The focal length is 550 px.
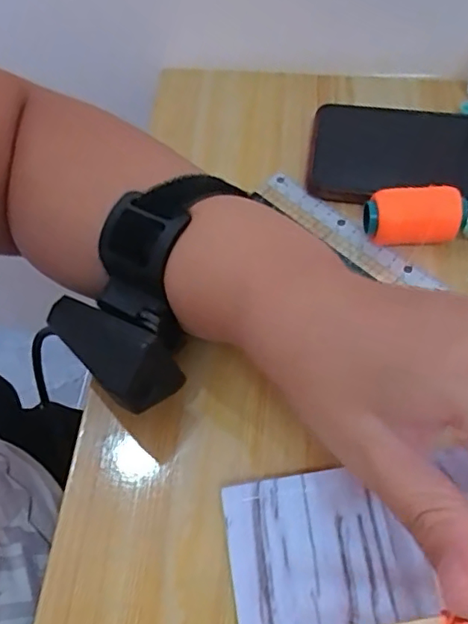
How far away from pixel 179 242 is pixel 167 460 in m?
0.101

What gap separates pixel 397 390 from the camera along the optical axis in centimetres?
15.8

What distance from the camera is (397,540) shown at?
222 mm

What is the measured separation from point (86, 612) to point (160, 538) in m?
0.041

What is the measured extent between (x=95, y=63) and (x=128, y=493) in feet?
1.307

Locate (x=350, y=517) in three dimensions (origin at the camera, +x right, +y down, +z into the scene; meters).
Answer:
(0.051, 0.090, 0.229)

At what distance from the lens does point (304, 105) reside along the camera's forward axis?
39.2cm

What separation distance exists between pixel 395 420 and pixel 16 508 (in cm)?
23.4

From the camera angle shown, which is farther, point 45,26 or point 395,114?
point 45,26

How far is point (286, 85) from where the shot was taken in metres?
0.406

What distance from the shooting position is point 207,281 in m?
0.226

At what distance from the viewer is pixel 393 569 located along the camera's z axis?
0.217 m

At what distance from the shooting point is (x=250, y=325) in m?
0.207

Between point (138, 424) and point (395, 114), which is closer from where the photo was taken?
point (138, 424)

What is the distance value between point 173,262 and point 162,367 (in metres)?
0.046

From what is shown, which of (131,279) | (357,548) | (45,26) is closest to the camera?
(357,548)

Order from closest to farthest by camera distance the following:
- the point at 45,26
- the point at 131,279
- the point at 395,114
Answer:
the point at 131,279
the point at 395,114
the point at 45,26

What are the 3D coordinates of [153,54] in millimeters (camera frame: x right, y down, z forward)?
(-63, -204, 482)

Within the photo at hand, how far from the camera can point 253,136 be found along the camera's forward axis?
0.399 meters

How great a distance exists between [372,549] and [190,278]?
0.450 ft

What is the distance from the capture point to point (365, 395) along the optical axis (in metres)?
0.165

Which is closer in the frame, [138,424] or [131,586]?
[131,586]

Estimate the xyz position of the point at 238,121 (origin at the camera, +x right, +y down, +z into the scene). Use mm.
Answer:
(5, -128, 399)
